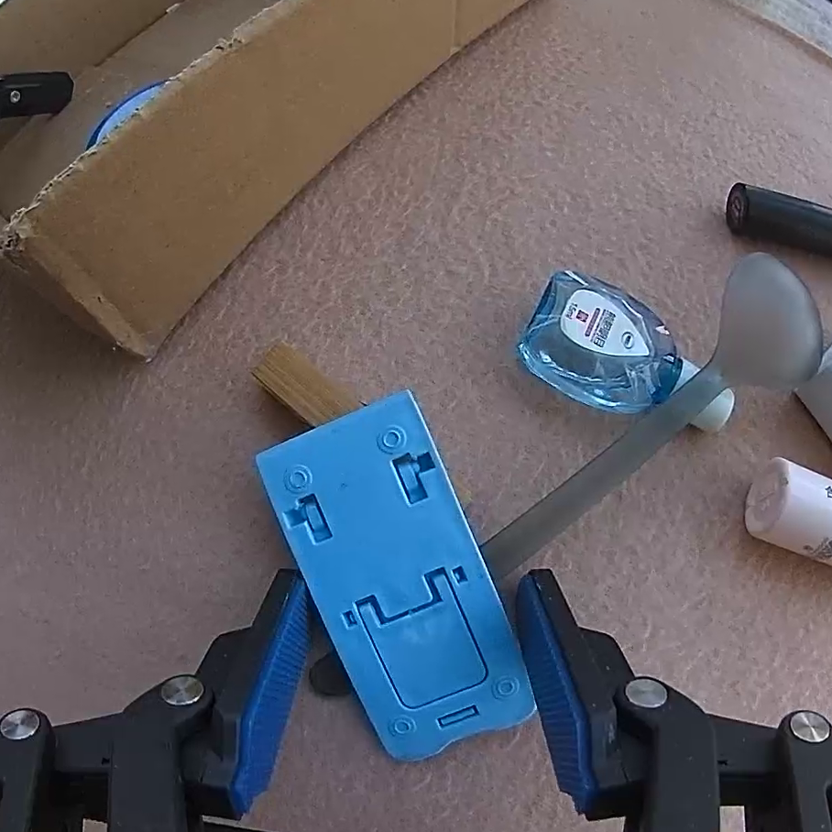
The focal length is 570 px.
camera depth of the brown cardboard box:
10 centimetres
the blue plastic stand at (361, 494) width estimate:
4 centimetres
